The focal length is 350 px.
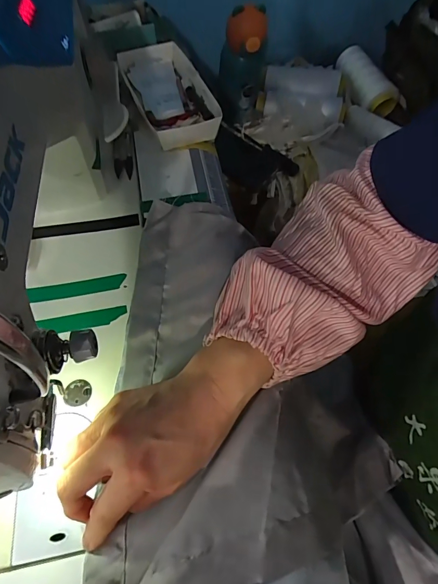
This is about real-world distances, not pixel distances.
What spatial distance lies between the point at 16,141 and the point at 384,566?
0.491 meters

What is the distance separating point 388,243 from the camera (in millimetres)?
284

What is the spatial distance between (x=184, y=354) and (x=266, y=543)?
0.502ft

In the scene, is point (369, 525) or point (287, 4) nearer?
point (369, 525)

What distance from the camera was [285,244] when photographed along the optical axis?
1.003 ft

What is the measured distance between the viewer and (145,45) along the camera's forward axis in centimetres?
54.3

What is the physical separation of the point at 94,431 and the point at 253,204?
53.8 centimetres

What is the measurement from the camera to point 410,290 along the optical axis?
1.000ft

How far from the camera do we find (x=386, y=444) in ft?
1.232

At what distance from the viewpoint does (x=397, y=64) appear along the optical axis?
0.724 m

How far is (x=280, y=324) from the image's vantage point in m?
0.263

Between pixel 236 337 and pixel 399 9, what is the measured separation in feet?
2.980

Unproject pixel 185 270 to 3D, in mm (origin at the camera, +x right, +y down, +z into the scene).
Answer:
(-34, -22, 361)

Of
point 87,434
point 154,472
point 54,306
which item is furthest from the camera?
point 54,306

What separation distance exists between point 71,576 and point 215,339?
0.190 metres

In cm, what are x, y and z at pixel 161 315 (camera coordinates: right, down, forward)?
(-5.4, 2.2, 33.5)

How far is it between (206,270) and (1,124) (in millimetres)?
212

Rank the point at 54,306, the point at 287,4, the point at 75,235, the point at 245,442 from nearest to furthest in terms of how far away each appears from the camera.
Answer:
the point at 245,442
the point at 54,306
the point at 75,235
the point at 287,4

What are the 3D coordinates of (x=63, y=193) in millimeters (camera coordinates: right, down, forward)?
(-175, -111, 398)

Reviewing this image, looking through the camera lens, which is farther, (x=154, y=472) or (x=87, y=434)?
(x=87, y=434)

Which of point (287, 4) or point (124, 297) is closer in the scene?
point (124, 297)

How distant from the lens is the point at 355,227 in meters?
0.285

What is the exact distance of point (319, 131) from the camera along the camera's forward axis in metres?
0.714
